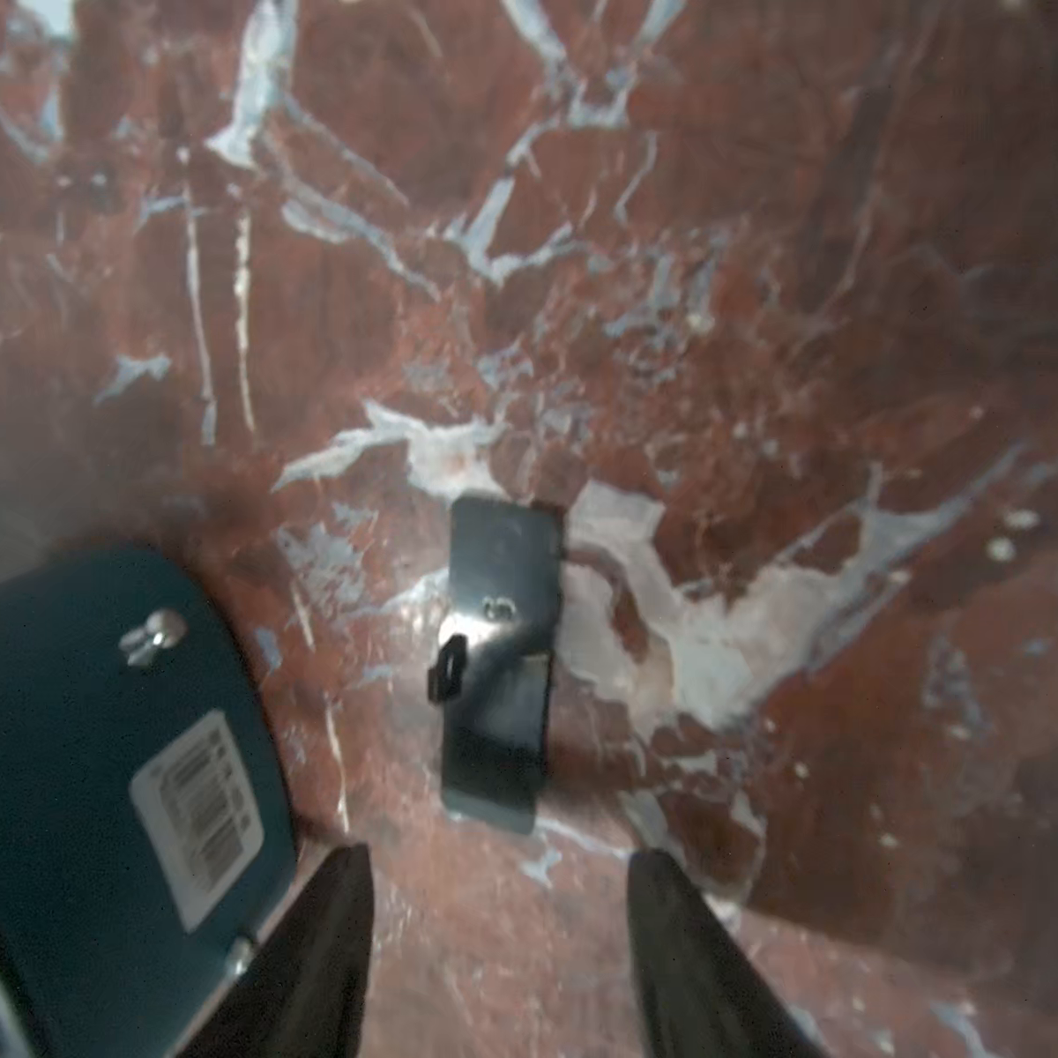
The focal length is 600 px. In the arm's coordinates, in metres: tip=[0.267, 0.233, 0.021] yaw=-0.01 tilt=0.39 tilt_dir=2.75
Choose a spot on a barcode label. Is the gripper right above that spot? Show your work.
Barcode label: pixel (193, 799)
Going straight down, the gripper lands at: (522, 817)
Offset right in the image ≈ -0.054 m
Offset up in the image ≈ 0.003 m
Image right, in the arm's axes = (cos(yaw), sin(yaw)) = (cos(-0.01), sin(-0.01)) = (1.000, -0.010)
Image up, in the arm's axes = (-sin(yaw), cos(yaw)) = (0.010, 1.000)
Move = offset right × image right + offset up × image up = -0.054 × (1.000, -0.010) + 0.003 × (0.010, 1.000) = (-0.054, 0.004) m
Goal = tip + move = (0.267, 0.233) + (-0.054, 0.004) = (0.213, 0.237) m
Distance to move = √((-0.054)² + 0.004²) = 0.054 m
Lined up (within 0.02 m)? 0.054 ≥ 0.02, so no
